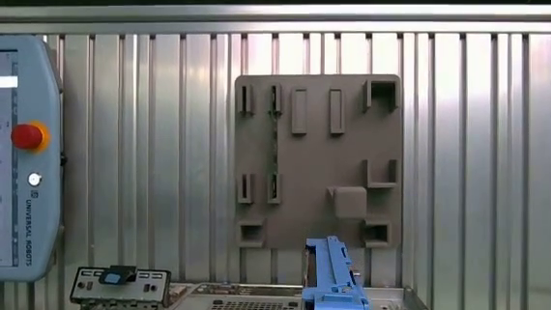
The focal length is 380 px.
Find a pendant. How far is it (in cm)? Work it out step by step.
Pixel: (29, 155)
Edge pixels: (30, 36), (30, 281)
Span in the image = 281 − 36 = 245 px
Actual span ≈ 29.2 cm
Distance = focal length × actual span ÷ span in the image = 380 × 29.2 ÷ 245 = 45.3 cm
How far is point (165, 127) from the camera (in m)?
0.49
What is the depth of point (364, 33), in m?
0.49
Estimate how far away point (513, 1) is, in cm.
130.5
